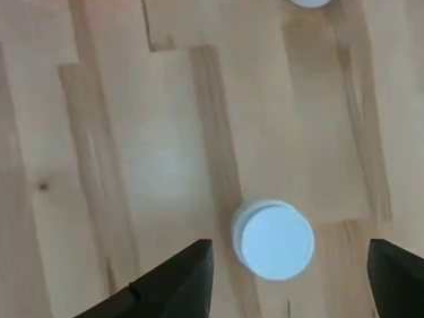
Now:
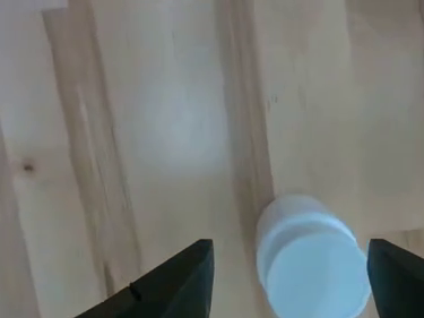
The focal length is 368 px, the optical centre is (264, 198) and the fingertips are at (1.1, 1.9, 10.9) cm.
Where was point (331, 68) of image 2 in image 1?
[280, 106]
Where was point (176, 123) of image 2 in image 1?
[165, 149]
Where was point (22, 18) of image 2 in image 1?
[42, 71]
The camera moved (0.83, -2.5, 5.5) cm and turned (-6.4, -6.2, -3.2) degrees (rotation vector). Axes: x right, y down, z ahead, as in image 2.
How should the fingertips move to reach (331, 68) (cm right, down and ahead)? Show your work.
Match in image 1: (280, 106)
Lens distortion: small
Corrected for the turn = (280, 106) rotated by (6.4, 6.2, 3.2) degrees = (328, 62)
Shift in y = 62 − 68 = -6 px, too small to triangulate
Estimated depth ≈ 18.2 cm
Right of the camera = (x − centre x) × depth ÷ focal length = (331 − 264) × 18.2 ÷ 368 = 3.3 cm
Down from the camera = (y − centre y) × depth ÷ focal length = (68 − 198) × 18.2 ÷ 368 = -6.4 cm
Offset = (right, down, depth) − fingertips = (3.3, -6.4, 18.2) − (1.1, 1.9, 10.9) = (2.2, -8.3, 7.3) cm
Would the fingertips close on that exact spot? no
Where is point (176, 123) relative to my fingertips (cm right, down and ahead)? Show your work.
Match in image 1: (165, 149)
Lens distortion: small
Corrected for the turn = (165, 149) rotated by (6.4, 6.2, 3.2) degrees = (209, 104)
Shift in x = 209 − 176 = 33 px
Pixels from centre = 209 − 264 = -55 px
Depth = (focal length × move right − pixels from centre × move ahead) ÷ shift = (368 × 0.83 − (-55) × 5.5) ÷ 33 = (305.44 − (-302.5)) ÷ 33 = 607.94 ÷ 33 = 18.4 cm
Right of the camera = (x − centre x) × depth ÷ focal length = (176 − 264) × 18.4 ÷ 368 = -4.4 cm
Down from the camera = (y − centre y) × depth ÷ focal length = (123 − 198) × 18.4 ÷ 368 = -3.8 cm
Offset = (right, down, depth) − fingertips = (-4.4, -3.8, 18.4) − (1.1, 1.9, 10.9) = (-5.5, -5.7, 7.5) cm
Would the fingertips close on that exact spot? no
